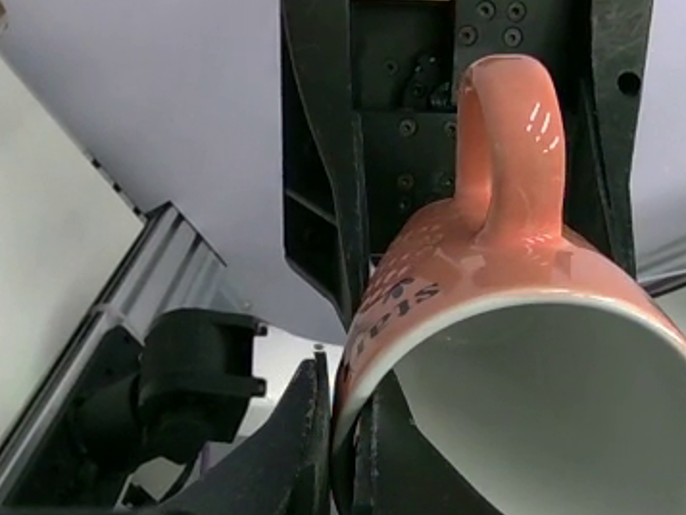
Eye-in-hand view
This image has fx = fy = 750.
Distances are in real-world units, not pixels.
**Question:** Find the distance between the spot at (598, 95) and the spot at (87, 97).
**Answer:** 60.6 centimetres

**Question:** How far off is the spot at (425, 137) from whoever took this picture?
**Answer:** 24.8 centimetres

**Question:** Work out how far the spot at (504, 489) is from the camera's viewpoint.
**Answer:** 15.6 centimetres

